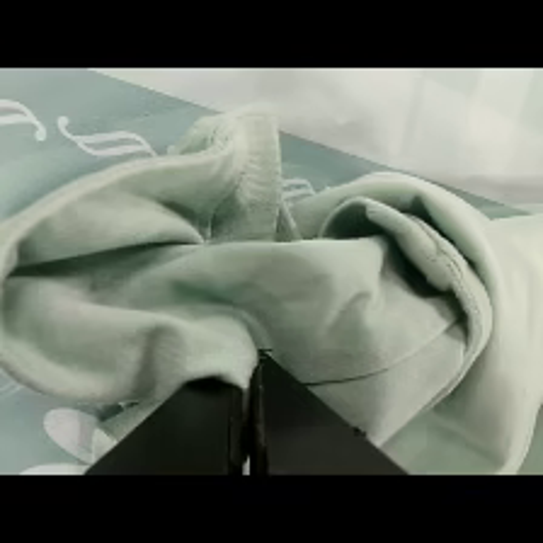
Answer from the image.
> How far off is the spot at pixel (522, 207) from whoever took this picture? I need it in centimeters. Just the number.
30.2
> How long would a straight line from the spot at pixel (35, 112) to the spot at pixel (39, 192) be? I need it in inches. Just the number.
0.9
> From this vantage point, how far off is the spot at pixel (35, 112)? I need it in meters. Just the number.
0.161
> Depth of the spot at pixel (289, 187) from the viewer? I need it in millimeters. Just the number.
215
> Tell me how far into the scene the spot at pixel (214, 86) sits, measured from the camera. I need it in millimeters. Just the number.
189
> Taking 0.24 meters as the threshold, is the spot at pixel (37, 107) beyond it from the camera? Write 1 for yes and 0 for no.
0
